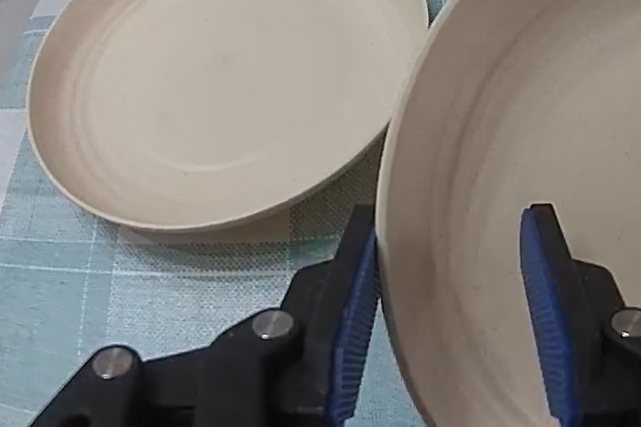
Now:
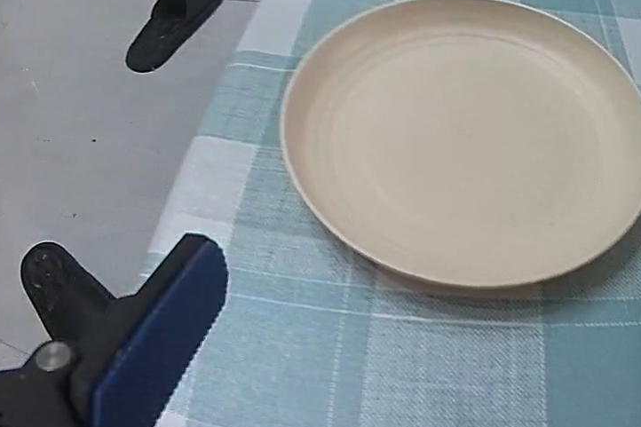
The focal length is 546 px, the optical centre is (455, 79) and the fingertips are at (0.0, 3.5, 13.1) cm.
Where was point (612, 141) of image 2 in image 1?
[385, 36]
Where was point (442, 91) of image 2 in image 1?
[203, 17]
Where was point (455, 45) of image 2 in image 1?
out of view
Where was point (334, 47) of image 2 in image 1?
out of view
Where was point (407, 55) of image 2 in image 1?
out of view
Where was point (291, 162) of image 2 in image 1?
[34, 125]
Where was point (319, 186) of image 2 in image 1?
[70, 143]
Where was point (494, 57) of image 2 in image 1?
out of view
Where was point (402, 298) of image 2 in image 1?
[142, 252]
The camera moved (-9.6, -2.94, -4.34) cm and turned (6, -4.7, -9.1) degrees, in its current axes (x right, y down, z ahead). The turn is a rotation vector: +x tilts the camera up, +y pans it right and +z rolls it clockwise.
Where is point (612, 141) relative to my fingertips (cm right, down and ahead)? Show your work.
In image 1: (385, 36)
Lens distortion: small
Corrected for the turn = (385, 36) rotated by (-6, 4.7, 9.1) degrees = (433, 86)
Disparity in x = 433 − 612 = -179 px
Pixels from centre = 433 − 455 = -22 px
Depth = (focal length × move right − pixels from centre × move ahead) / disparity = (546 × (-9.6) − (-22) × (-4.34)) / (-179) = (-5241.6 − 95.48) / (-179) = -5337.08 / (-179) = 29.8 cm
Right of the camera ≈ 8.9 cm
Down from the camera ≈ 3.5 cm
Offset = (right, down, depth) − fingertips = (8.9, 3.5, 29.8) − (0.0, 3.5, 13.1) = (8.9, 0.0, 16.7) cm
Between the fingers? no
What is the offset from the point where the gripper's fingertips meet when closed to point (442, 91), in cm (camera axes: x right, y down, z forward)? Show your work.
In image 1: (203, 17)
Lens distortion: too large to triangulate
Depth by eye ≈ 31.4 cm
Right of the camera = (x − centre x) × depth / focal length = (442 − 455) × 31.4 / 546 = -0.7 cm
Down from the camera = (y − centre y) × depth / focal length = (91 − 79) × 31.4 / 546 = 0.7 cm
Offset = (right, down, depth) − fingertips = (-0.7, 0.7, 31.4) − (0.0, 3.5, 13.1) = (-0.7, -2.8, 18.3) cm
Between the fingers? no
